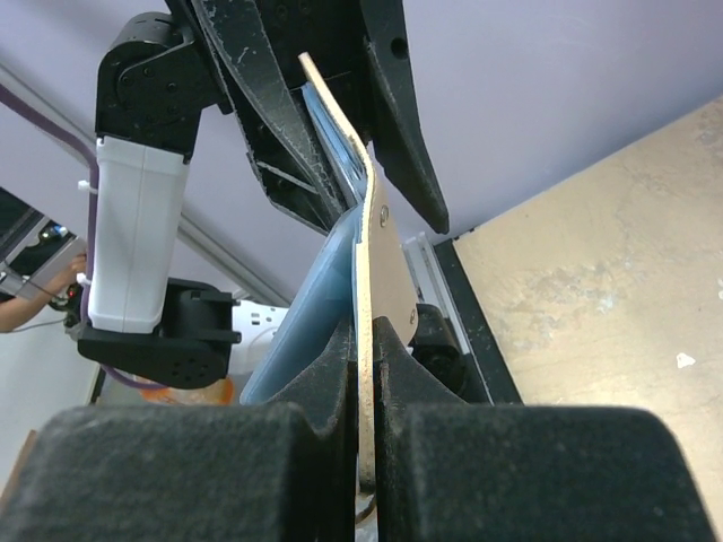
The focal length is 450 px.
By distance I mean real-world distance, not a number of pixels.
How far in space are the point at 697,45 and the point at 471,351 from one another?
0.53m

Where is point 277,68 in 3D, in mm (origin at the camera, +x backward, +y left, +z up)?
(-173, 36, 82)

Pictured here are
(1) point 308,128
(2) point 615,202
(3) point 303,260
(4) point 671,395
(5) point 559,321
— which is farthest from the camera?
(3) point 303,260

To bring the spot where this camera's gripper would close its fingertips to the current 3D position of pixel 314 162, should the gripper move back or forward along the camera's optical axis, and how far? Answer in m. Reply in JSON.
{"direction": "forward", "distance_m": 0.024}

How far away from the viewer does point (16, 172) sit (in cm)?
65.5

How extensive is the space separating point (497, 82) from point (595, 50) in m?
0.14

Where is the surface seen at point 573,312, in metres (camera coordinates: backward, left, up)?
(-0.583, -0.270, -0.046)

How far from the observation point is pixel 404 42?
192mm

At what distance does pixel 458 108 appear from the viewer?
0.64m

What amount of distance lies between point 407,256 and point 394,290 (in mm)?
637

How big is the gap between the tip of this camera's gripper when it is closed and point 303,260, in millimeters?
665

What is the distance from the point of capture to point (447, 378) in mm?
545

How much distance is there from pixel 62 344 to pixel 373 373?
10.194ft

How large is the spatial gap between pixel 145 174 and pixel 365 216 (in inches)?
9.12

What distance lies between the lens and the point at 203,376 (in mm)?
421

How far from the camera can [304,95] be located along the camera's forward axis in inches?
6.79

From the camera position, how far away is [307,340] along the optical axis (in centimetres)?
12.3

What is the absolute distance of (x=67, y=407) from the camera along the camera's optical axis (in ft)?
8.09

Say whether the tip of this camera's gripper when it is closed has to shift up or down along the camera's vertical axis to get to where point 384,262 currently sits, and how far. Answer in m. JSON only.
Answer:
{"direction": "up", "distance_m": 0.021}

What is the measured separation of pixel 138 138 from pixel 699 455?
0.56 metres

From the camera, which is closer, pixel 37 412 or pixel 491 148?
pixel 491 148

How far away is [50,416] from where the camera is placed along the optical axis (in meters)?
2.38

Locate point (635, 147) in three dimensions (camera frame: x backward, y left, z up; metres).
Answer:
(-0.676, -0.411, 0.200)

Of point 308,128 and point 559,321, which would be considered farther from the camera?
point 559,321

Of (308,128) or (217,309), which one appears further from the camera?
(217,309)

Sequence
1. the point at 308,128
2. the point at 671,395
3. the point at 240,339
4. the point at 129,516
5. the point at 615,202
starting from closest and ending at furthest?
1. the point at 129,516
2. the point at 308,128
3. the point at 240,339
4. the point at 671,395
5. the point at 615,202

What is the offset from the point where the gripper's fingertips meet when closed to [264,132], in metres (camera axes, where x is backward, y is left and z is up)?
(-0.055, 0.047, 0.083)
